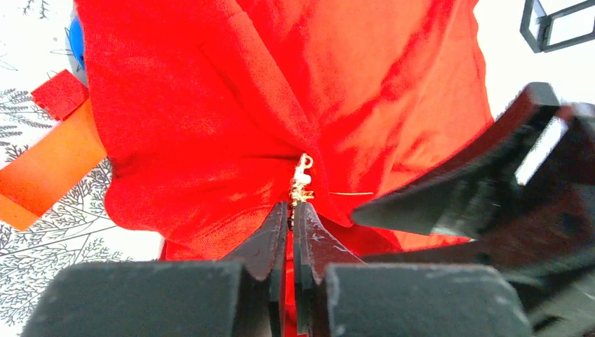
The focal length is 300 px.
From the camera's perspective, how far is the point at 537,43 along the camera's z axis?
50.5 centimetres

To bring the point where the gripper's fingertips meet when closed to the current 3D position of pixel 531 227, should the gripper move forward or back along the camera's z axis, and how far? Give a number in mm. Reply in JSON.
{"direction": "back", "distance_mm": 45}

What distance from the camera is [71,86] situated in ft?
0.481

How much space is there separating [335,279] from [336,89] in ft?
0.795

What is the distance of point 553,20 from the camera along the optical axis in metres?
0.509

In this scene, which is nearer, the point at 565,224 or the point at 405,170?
the point at 565,224

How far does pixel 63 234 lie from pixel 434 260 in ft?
0.616

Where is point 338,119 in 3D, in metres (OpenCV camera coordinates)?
(0.034, -0.045, 0.260)

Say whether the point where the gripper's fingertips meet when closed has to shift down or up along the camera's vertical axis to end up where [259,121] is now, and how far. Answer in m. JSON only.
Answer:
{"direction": "up", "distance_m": 0.047}

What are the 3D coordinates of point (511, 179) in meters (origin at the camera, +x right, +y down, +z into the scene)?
(0.102, 0.004, 0.144)

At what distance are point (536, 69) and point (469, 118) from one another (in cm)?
25.3

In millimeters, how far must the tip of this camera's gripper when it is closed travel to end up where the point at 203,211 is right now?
52

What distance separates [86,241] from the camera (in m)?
0.165

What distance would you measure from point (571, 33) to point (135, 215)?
2.243 ft

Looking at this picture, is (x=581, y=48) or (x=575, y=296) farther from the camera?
(x=581, y=48)

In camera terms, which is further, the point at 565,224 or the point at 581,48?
the point at 581,48

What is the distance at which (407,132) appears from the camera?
30.4 centimetres

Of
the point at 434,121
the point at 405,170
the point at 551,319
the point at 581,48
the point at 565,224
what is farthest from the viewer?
the point at 581,48

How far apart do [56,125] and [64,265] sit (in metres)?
0.075

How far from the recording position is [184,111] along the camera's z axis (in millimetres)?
164

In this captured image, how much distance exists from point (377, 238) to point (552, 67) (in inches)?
23.31

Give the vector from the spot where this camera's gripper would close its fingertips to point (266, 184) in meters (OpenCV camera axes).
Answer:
(-0.016, -0.011, 0.020)

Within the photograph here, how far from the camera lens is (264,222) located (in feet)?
0.365

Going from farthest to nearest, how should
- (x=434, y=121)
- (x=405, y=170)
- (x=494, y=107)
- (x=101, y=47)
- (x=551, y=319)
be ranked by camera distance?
(x=494, y=107) → (x=434, y=121) → (x=405, y=170) → (x=101, y=47) → (x=551, y=319)

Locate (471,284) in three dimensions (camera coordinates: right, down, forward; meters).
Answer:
(0.018, 0.012, 0.031)

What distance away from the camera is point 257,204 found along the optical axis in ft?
0.550

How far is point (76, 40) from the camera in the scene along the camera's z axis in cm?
15.4
